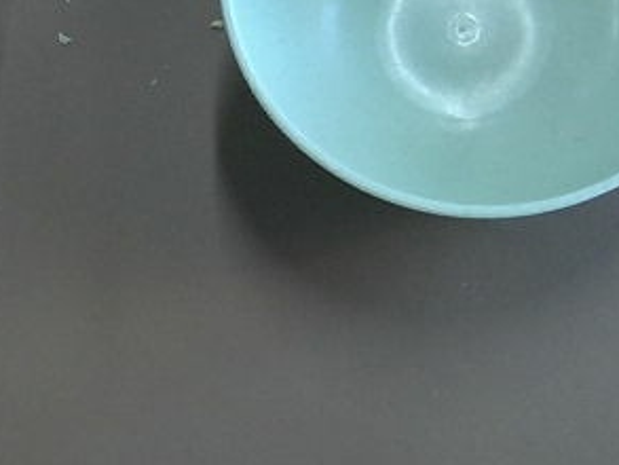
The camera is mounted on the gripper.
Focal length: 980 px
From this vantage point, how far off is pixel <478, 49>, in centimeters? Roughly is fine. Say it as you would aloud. thirty centimetres
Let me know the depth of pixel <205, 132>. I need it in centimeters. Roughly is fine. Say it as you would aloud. thirty-one centimetres
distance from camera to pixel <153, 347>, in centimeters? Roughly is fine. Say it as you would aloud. thirty centimetres
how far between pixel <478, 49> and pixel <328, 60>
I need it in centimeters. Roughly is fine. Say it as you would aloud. five centimetres
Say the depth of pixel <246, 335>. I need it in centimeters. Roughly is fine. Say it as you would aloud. thirty centimetres
